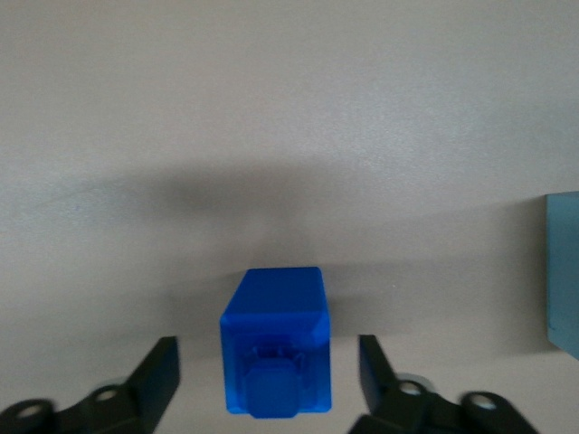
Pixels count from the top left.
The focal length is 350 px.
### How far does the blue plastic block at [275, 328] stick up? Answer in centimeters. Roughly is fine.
Roughly 8 centimeters

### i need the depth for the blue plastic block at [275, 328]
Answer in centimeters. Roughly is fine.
Roughly 14 centimeters

